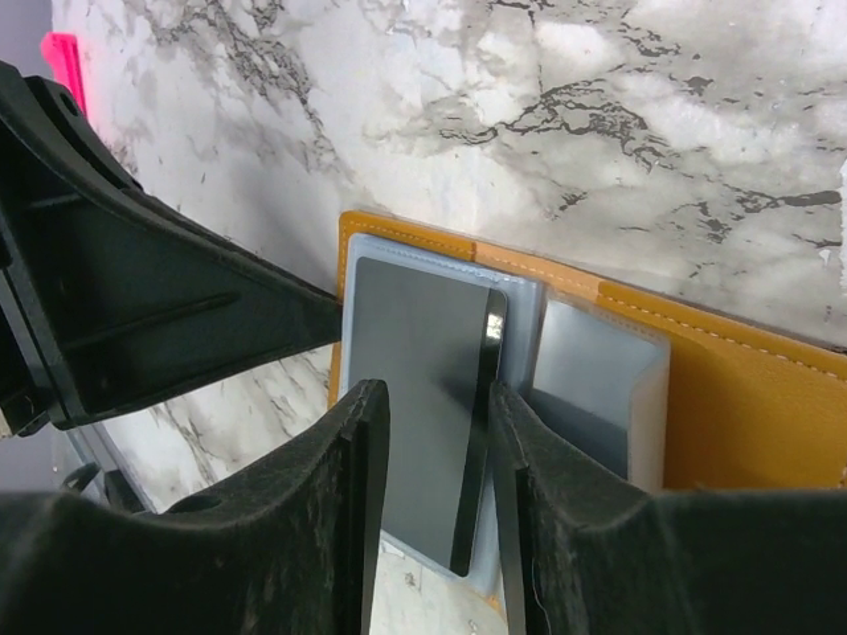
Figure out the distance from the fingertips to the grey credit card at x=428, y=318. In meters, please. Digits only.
0.023

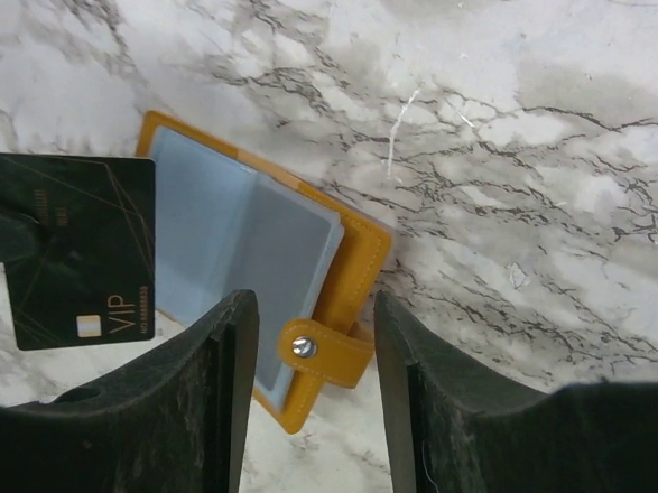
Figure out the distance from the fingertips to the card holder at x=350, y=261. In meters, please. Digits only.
0.057

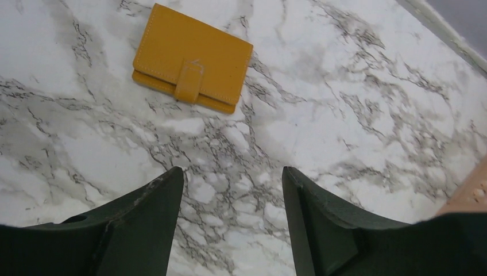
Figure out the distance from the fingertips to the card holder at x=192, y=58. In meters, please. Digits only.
0.139

